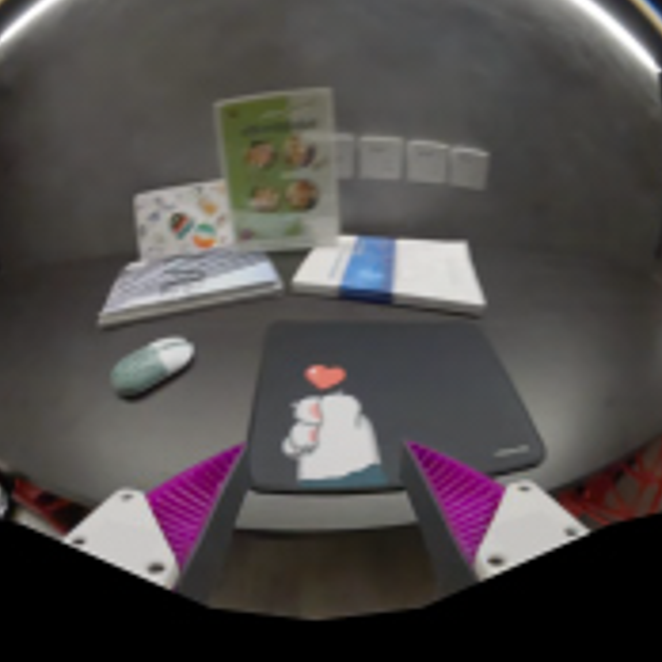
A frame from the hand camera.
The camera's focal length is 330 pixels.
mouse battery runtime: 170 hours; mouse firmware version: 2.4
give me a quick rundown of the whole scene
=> A gripper with two magenta-ribbed fingers is reaching toward a dark table. On it are a mouse pad with a cartoon and a heart, a green and white mouse, two flat stacks that look like books or papers, a patterned card and a green sign standing up. Behind them is a plain grey surface with a row of small white squares.
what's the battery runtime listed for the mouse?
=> 170 hours
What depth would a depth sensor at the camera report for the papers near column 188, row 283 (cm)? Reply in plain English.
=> The papers near column 188, row 283 appears at a camera distance of 51.3 centimeters.
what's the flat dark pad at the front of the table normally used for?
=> It's normally used as a surface for moving a computer mouse on.
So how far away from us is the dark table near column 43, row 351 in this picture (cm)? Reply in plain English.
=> The dark table near column 43, row 351 is at a depth of 36.1 centimeters.
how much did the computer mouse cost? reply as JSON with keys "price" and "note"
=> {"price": null, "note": "can't tell the price from the photo"}
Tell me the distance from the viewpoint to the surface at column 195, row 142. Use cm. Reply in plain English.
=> The camera is separated from the surface at column 195, row 142 by 56.6 centimeters.
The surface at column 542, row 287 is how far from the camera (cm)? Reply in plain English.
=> From where the picture was taken, the surface at column 542, row 287 is about 57.1 centimeters away.
